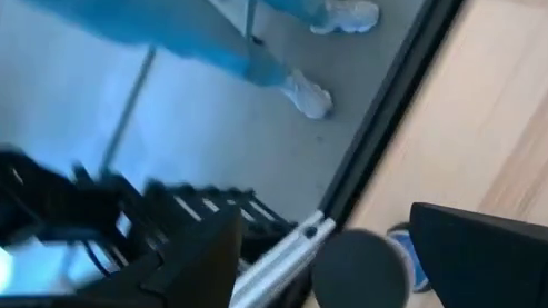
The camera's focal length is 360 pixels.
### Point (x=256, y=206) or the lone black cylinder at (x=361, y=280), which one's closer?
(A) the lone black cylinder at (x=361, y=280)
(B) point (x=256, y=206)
A

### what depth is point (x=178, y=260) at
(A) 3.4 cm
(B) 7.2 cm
B

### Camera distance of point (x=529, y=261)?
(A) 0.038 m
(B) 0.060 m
B

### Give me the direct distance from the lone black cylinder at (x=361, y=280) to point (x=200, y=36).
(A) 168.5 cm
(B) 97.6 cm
B

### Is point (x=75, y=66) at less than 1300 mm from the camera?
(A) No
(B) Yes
A

